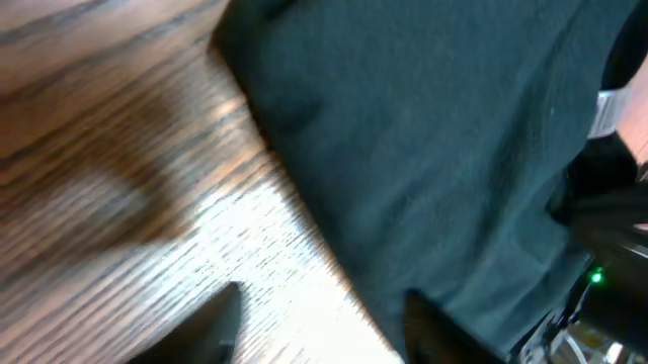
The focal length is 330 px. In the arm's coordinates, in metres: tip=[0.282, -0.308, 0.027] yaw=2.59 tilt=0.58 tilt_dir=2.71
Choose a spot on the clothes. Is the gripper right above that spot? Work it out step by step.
Clothes: at (425, 131)
Where the gripper would land: (269, 240)
Error right in the image ~ 0.072 m
Error up in the image ~ 0.034 m
Image right, in the arm's axes = (cos(yaw), sin(yaw)) = (cos(2.59), sin(2.59)) = (-0.852, 0.524)
Image up, in the arm's axes = (-sin(yaw), cos(yaw)) = (-0.524, -0.852)
Move = error right * image right + error up * image up = 0.072 * (-0.852, 0.524) + 0.034 * (-0.524, -0.852) = (-0.079, 0.009) m
New position = tip + move = (0.282, -0.308) + (-0.079, 0.009) = (0.203, -0.299) m
Length of the move = sqrt((-0.079)**2 + 0.009**2) = 0.080 m
Lined up (within 0.02 m)? 0.080 >= 0.02, so no
